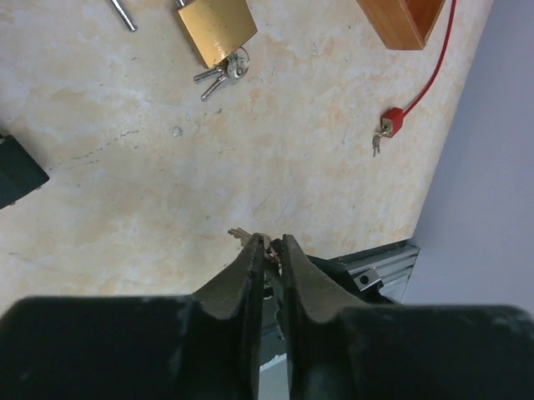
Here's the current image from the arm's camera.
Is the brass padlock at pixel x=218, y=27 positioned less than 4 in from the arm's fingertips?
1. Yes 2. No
2.

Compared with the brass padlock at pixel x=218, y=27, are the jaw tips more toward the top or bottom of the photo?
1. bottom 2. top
1.

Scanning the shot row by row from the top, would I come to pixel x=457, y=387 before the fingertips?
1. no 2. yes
1.

